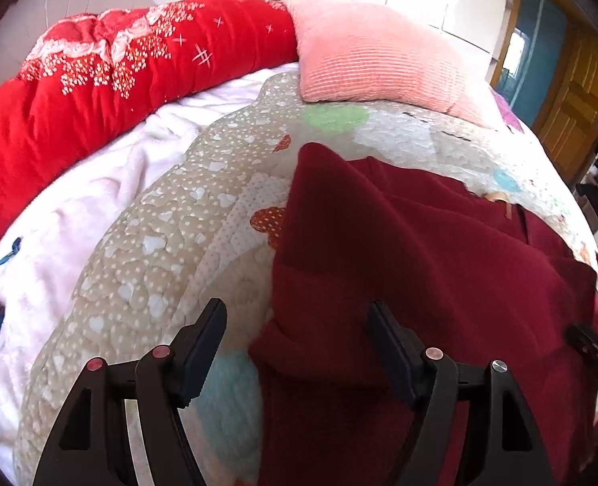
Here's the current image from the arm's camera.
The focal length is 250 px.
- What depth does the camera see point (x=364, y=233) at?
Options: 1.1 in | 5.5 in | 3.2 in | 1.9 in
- 5.5 in
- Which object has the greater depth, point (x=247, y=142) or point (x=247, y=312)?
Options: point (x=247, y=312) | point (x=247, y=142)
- point (x=247, y=142)
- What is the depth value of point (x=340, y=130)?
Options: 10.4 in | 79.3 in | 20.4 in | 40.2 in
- 10.4 in
